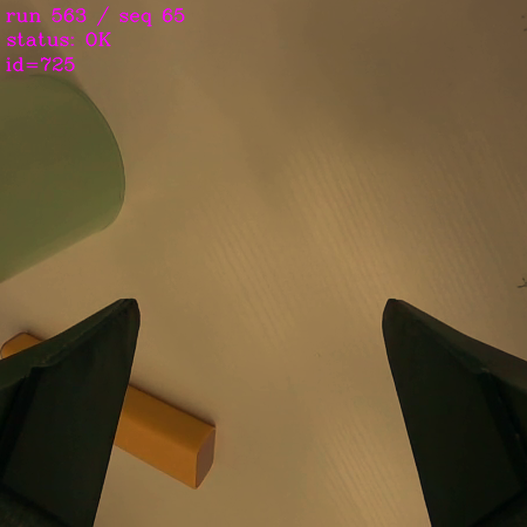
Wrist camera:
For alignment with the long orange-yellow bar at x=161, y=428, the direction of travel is left.
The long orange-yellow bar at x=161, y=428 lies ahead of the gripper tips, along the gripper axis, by 3.8 centimetres.
